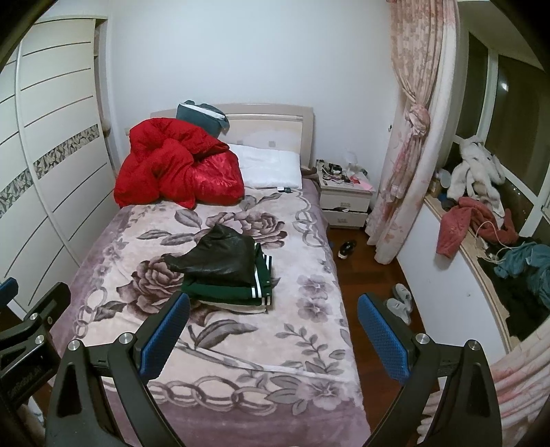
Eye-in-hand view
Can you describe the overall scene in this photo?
This is a bedroom with a large bed covered in a floral spread, with bedding and dark clothes lying on it. A sliding-door wardrobe stands on the left, and a curtained window with clothes piled on its ledge is on the right. Black and blue gripper parts show along the lower part of the view.
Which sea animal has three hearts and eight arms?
An octopus
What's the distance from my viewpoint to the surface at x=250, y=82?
1.55 m
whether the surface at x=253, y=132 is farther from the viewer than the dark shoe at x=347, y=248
Nope
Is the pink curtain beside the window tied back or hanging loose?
Tied back
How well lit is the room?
The room is brightly and fairly evenly lit, while the window glass looks dark.
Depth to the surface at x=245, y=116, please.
1.71 m
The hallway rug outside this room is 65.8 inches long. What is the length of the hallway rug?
65.8 inches
